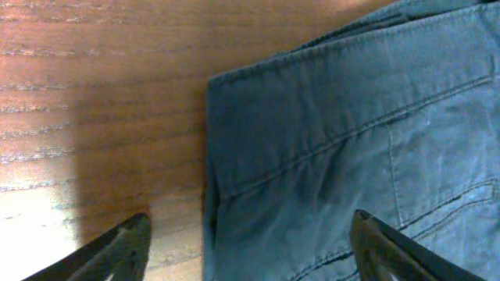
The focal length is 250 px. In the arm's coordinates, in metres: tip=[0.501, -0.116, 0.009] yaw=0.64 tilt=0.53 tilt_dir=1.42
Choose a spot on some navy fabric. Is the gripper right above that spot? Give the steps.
Navy fabric: pixel (355, 124)
Going straight down, the gripper lands at: (230, 214)
Gap right in the image ≈ 0.071 m
Gap up in the image ≈ 0.040 m
Image right, in the arm's axes = (cos(yaw), sin(yaw)) = (cos(0.64), sin(0.64)) = (0.802, 0.597)
Image up, in the arm's axes = (-sin(yaw), cos(yaw)) = (-0.597, 0.802)
Move = gap right · image right + gap up · image up = 0.071 · (0.802, 0.597) + 0.040 · (-0.597, 0.802) = (0.033, 0.074) m
Goal = tip + move = (0.501, -0.116) + (0.033, 0.074) = (0.534, -0.042) m
Length of the move = √(0.033² + 0.074²) = 0.081 m
Lined up (within 0.02 m)? 0.081 ≥ 0.02, so no
